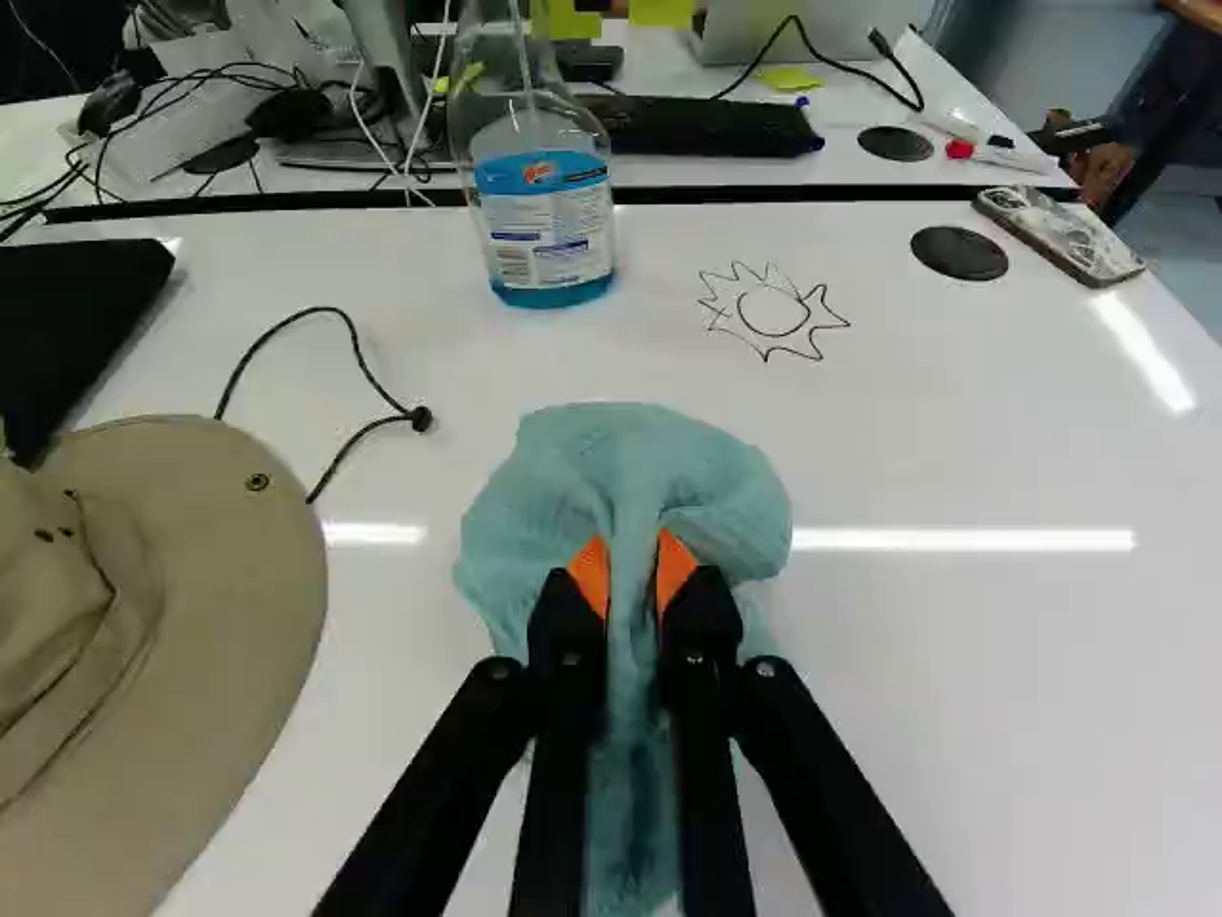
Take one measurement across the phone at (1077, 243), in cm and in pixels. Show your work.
Actual size ≈ 16.1 cm
Edge pixels: (997, 187), (1127, 278)
Size in pixels = √((1127 - 997)² + (278 - 187)²) = 159 px
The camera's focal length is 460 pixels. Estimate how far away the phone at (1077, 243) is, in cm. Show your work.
Depth = focal length × actual size / size in pixels = 460 × 16.1 / 159 = 46.6 cm
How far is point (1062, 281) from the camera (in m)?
0.417
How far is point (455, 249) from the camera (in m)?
0.446
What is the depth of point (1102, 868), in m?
0.193
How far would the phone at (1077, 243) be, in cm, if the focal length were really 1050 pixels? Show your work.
Depth = focal length × actual size / size in pixels = 1050 × 16.1 / 159 = 106.3 cm
